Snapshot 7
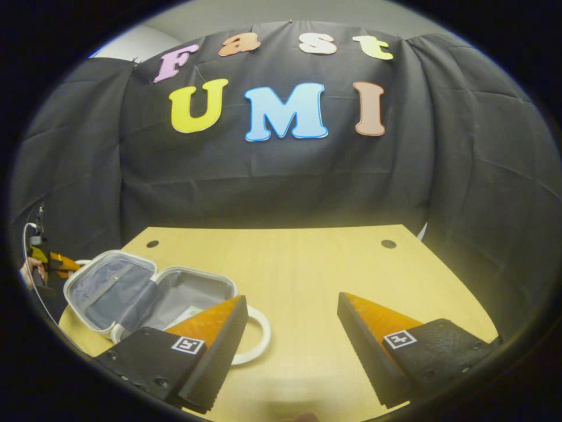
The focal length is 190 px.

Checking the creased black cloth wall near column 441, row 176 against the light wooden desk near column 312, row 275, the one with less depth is the light wooden desk.
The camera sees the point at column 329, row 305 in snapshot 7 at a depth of 34.5 cm.
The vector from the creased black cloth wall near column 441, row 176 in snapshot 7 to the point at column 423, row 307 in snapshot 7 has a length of 66.3 cm.
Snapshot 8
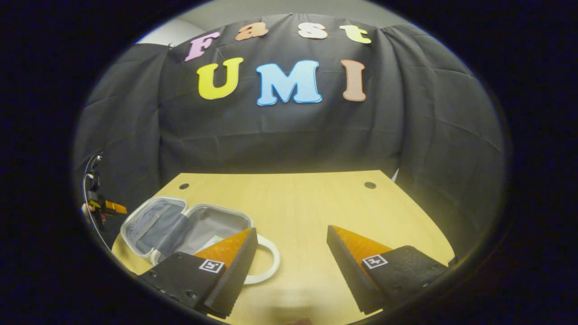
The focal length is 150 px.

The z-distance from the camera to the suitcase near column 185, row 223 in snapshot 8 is 29.1 cm.
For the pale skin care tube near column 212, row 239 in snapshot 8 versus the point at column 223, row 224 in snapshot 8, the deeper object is the point at column 223, row 224 in snapshot 8.
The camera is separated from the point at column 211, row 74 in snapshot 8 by 59.1 cm.
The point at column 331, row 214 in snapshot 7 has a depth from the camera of 81.2 cm.
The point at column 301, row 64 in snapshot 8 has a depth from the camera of 57.5 cm.
